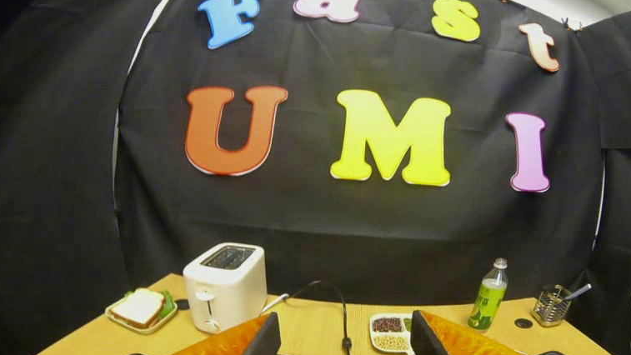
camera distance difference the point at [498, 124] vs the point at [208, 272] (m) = 0.268
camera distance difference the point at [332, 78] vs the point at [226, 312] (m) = 0.346
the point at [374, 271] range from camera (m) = 0.683
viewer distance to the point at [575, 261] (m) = 0.559
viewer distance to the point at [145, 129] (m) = 0.724
